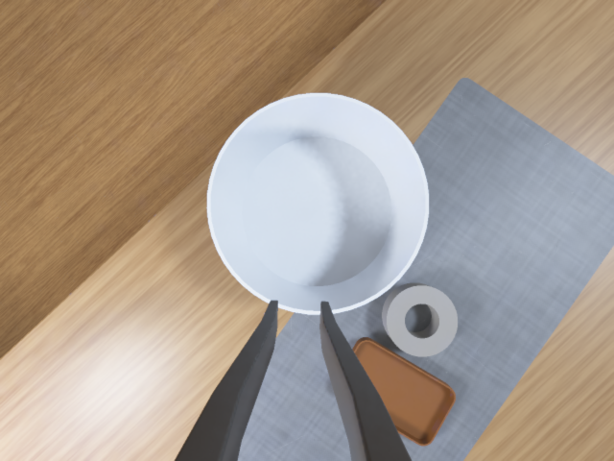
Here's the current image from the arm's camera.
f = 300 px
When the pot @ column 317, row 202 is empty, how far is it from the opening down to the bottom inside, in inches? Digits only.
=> 3
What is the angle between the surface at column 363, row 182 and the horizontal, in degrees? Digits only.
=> 0
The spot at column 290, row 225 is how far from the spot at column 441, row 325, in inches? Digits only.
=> 7
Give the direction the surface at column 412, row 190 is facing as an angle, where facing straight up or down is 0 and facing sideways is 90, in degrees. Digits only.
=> 83
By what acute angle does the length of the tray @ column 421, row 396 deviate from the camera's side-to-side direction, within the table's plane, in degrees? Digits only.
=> 30
